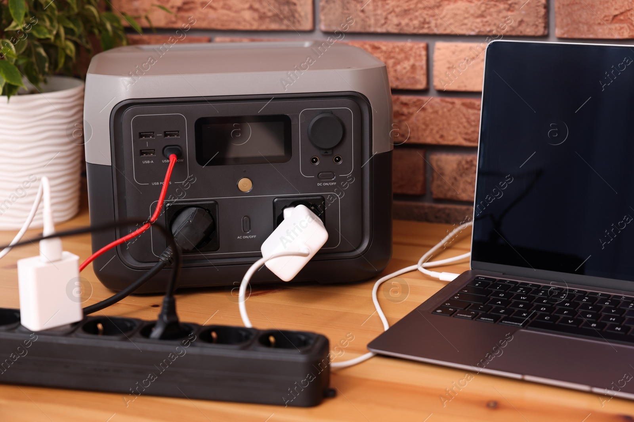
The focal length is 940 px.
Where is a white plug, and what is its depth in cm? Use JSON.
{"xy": [48, 280], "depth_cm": 66.4}
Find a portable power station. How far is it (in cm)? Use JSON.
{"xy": [241, 155], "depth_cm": 79.8}
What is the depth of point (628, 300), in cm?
75.7
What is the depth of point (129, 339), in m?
0.660
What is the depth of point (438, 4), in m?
0.975
